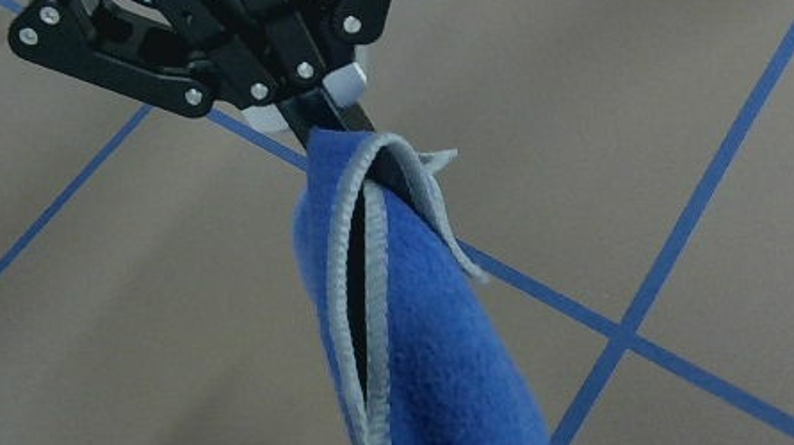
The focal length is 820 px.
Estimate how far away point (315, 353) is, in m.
0.521
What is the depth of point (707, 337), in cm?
46.2
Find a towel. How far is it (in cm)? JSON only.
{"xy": [445, 431], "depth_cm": 16.5}
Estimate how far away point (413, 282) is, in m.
0.173
